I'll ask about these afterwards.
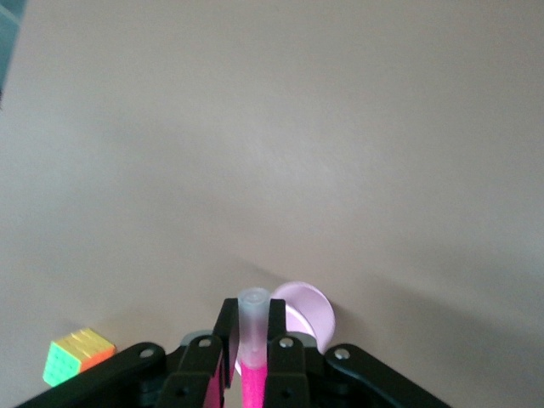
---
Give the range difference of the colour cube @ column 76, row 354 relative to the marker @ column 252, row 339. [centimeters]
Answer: 30.1 centimetres, approximately.
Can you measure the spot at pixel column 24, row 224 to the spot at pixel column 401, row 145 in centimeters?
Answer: 62.8 centimetres or so.
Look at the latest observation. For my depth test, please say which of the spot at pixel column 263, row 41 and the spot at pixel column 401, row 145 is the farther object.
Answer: The spot at pixel column 263, row 41, by depth.
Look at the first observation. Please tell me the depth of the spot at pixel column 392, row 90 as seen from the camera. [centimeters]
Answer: Depth: 36.2 centimetres.
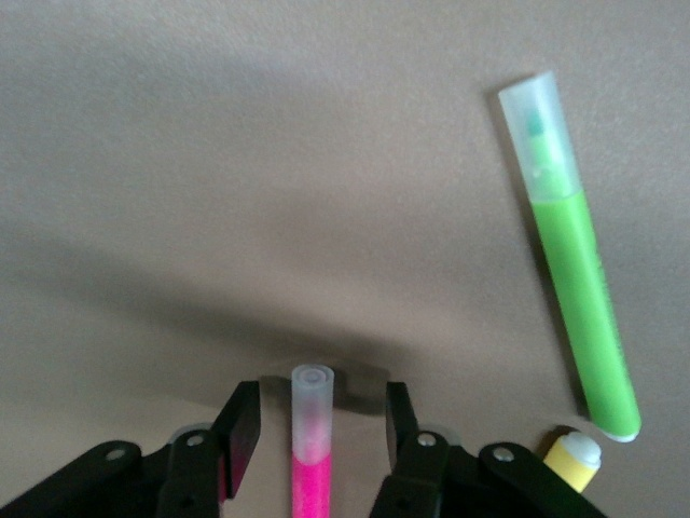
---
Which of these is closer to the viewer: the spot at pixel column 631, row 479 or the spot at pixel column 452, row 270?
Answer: The spot at pixel column 452, row 270 is nearer.
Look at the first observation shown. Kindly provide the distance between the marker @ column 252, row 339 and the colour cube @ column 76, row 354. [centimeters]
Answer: About 42.5 centimetres, straight-line.
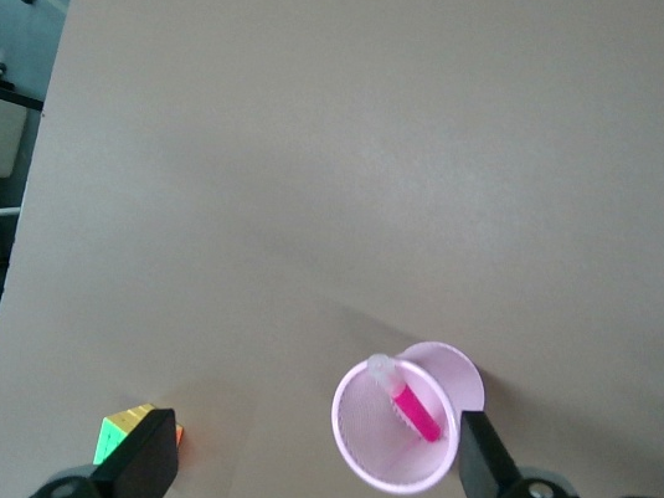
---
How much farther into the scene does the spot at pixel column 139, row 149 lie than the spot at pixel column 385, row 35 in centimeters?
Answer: Approximately 15.7 centimetres.
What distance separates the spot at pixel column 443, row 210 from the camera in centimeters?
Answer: 40.2 centimetres from the camera.
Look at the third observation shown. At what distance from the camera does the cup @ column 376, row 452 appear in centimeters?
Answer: Approximately 35.4 centimetres.
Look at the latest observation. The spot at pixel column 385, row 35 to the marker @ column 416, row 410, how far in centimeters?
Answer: Looks like 32.2 centimetres.
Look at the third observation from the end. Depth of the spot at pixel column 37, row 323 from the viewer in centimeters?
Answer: Around 56.3 centimetres.
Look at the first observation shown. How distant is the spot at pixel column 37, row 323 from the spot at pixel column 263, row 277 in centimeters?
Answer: Somewhere around 43.5 centimetres.
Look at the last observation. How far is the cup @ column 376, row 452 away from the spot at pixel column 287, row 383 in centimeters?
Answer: About 14.5 centimetres apart.
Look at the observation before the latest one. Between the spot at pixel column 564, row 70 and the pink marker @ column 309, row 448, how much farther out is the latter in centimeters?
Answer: 3.4 centimetres behind.
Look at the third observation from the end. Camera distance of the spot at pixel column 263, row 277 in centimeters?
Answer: Roughly 41.6 centimetres.
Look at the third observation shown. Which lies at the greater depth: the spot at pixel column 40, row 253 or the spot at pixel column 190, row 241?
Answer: Looks like the spot at pixel column 40, row 253.
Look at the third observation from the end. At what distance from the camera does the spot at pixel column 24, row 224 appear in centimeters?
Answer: Close to 57.7 centimetres.
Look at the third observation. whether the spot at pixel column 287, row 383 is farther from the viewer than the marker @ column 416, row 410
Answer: yes
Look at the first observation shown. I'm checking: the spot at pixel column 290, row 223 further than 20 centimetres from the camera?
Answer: yes
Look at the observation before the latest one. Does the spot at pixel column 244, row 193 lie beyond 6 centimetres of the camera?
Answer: yes
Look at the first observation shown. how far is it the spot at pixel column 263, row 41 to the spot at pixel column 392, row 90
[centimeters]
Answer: 17.5 centimetres or so.
